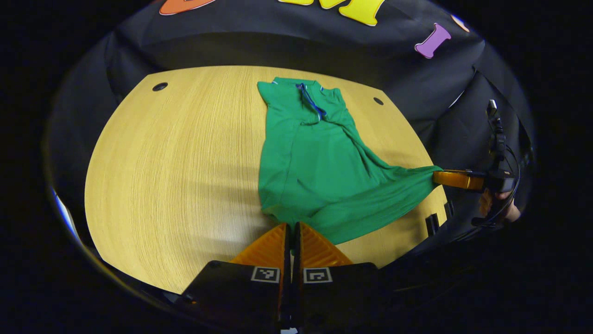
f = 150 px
How much distance lies between point (305, 244) and point (272, 248), point to point?
[A] 1.3cm
[B] 4.8cm
[C] 9.0cm
[D] 2.5cm
Answer:
D
Based on this photo, what's the distance between point (349, 271) and point (394, 82)?
[A] 43.2cm
[B] 25.3cm
[C] 73.8cm
[D] 125.9cm
Answer:
C
Kindly provide the distance between point (315, 260) and point (410, 118).
[A] 184.6cm
[B] 86.0cm
[C] 40.0cm
Answer:
B
Camera distance of point (251, 255)?
[A] 4.3cm
[B] 14.2cm
[C] 2.4cm
[D] 7.8cm
Answer:
D
depth from camera for point (394, 82)
[A] 21.8cm
[B] 87.1cm
[C] 174.0cm
[D] 43.6cm
Answer:
D
ok so point (315, 260) and point (305, 244), which one is further away from the camera in this shot
[A] point (315, 260)
[B] point (305, 244)
Answer:
B
